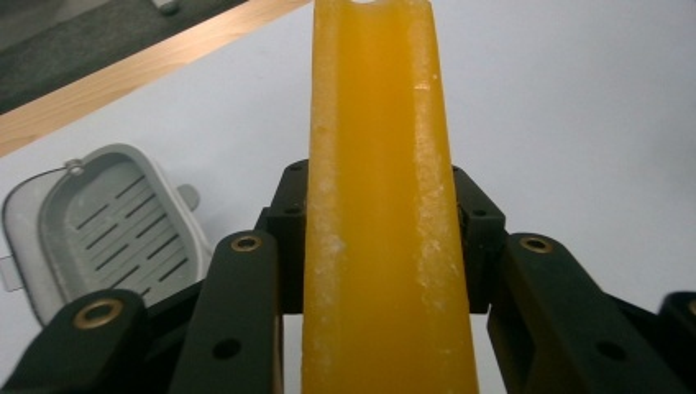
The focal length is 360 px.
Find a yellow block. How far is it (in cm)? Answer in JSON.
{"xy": [388, 345], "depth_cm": 6.7}
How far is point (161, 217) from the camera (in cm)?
21.8
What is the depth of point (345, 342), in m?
0.068
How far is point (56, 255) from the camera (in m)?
0.212
